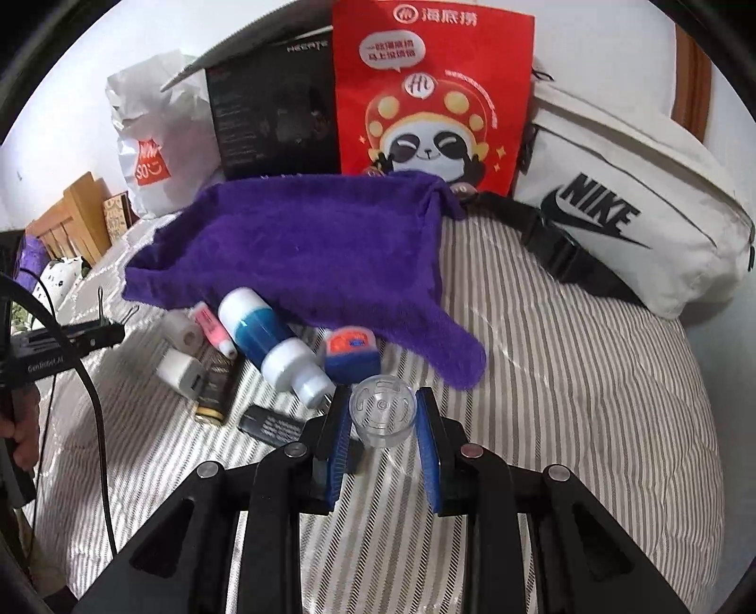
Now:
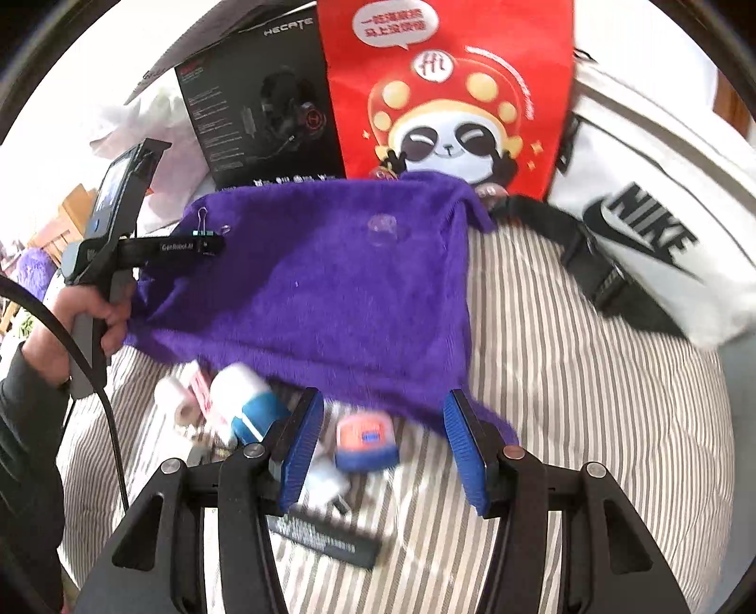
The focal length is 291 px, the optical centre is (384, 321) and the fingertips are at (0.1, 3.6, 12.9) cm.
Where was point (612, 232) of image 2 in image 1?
[565, 216]
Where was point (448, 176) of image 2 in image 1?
[427, 174]
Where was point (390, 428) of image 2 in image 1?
[373, 340]
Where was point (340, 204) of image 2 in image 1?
[335, 192]
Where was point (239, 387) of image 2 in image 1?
[241, 304]
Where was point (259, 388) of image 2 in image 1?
[259, 304]
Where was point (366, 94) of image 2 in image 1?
[365, 106]
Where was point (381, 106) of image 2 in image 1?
[376, 117]
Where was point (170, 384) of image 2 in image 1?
[174, 316]
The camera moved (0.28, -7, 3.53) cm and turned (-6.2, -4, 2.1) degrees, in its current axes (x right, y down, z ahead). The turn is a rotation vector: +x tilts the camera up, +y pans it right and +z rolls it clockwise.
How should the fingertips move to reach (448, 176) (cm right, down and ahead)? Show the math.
Same point in image 1: (427, 174)
Lens distortion: too large to triangulate
Depth ≈ 24.8 cm
Right of the camera ≈ 6.1 cm
Down from the camera ≈ -13.8 cm
From the fingertips = (right, down, depth) - fingertips = (6.1, -13.8, 24.8) - (0.1, 3.6, 12.9) = (6.0, -17.4, 11.9) cm
Is that point where the fingertips would close? no
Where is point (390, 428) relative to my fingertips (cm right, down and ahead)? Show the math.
Same point in image 1: (373, 340)
Lens distortion: small
Without the rotation = (373, 340) rotated by (6.2, 4, -2.1) degrees = (393, 308)
Parallax in y = 308 - 428 = -120 px
Pixels from centre = 308 - 321 = -13 px
Depth = (focal length · move down - pixels from centre · move ahead) / parallax = (291 · (-7) - (-13) · 3.53) / (-120) = (-2037 - (-45.89)) / (-120) = -1991.11 / (-120) = 16.6 cm
Right of the camera ≈ 0.4 cm
Down from the camera ≈ 6.4 cm
From the fingertips = (right, down, depth) - fingertips = (0.4, 6.4, 16.6) - (0.1, 3.6, 12.9) = (0.3, 2.8, 3.7) cm
Is that point where the fingertips would close? no
